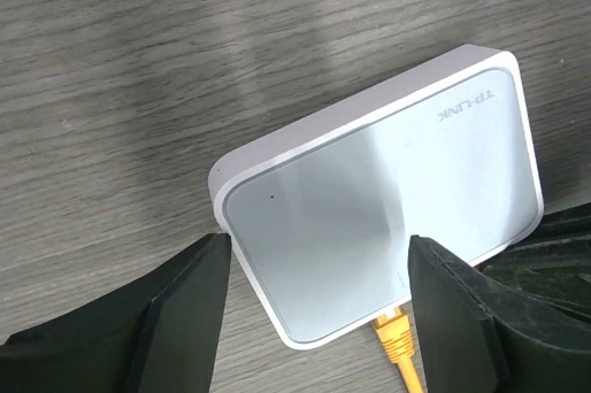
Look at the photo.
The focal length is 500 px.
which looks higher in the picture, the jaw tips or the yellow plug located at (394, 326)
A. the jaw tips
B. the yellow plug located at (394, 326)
A. the jaw tips
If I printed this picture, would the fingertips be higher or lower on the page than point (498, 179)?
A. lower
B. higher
A. lower
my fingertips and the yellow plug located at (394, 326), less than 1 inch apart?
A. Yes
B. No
B. No
